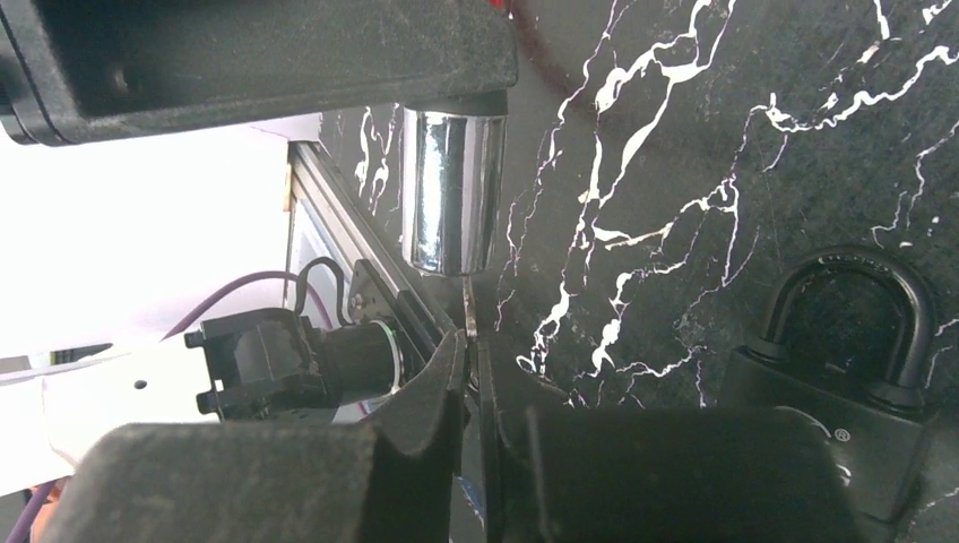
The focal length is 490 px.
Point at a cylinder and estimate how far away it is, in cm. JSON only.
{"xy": [454, 129], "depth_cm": 10.7}
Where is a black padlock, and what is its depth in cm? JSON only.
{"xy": [870, 413], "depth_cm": 13.3}
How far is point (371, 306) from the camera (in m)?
0.453
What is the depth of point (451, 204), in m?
0.113
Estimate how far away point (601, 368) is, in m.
0.241
